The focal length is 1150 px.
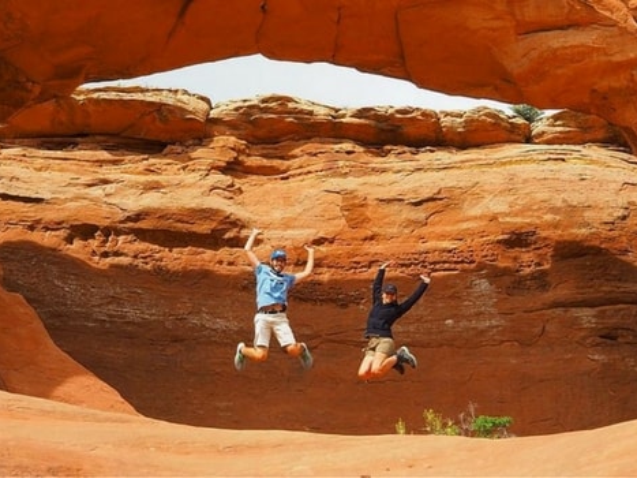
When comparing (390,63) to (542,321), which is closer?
(390,63)

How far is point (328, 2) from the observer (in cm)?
1388

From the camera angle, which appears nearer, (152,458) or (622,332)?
(152,458)

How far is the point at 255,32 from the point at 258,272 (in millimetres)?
3757

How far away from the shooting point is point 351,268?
18198mm

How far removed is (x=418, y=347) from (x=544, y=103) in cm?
494

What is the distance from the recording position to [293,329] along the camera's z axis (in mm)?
17677

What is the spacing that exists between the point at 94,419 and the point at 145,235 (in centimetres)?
1002

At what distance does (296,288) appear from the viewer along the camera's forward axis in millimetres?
17942

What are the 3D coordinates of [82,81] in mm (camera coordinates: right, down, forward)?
(-3009, -2009, 14738)

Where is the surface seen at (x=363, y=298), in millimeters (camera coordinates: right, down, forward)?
(699, 921, 17884)

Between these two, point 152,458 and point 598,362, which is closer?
point 152,458

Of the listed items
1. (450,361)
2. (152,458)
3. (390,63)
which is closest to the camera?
(152,458)

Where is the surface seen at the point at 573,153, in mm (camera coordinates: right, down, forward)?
(4428, -1480, 19967)

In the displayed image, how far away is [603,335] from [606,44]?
544 cm

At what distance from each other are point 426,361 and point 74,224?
575 cm

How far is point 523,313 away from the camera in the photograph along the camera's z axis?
691 inches

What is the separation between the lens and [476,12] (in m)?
13.7

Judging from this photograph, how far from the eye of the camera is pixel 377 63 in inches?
580

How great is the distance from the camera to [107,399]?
1196cm

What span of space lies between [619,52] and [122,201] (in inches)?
333

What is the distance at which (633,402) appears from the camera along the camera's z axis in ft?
54.3

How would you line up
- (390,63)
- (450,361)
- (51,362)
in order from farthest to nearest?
(450,361), (390,63), (51,362)
